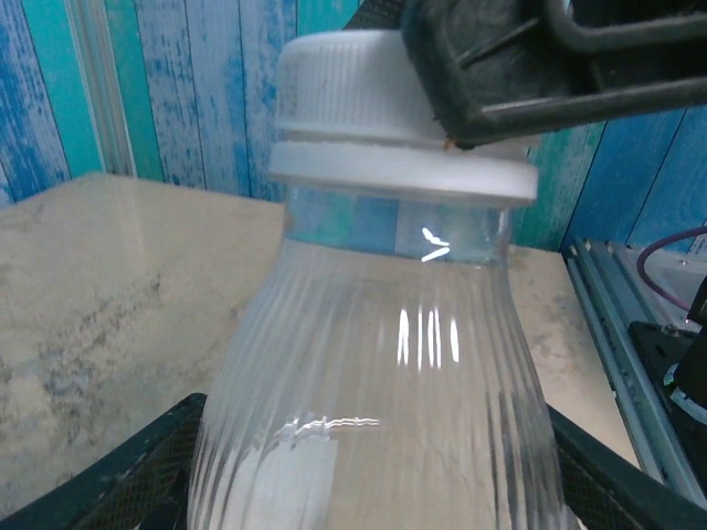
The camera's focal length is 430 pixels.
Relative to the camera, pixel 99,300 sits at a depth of 15.9 in.
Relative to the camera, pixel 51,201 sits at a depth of 22.5 in.
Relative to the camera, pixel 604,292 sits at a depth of 19.4 in.
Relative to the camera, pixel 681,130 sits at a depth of 20.2 in.
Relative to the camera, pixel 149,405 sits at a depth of 12.1 in.
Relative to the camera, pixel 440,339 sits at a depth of 2.6 in.
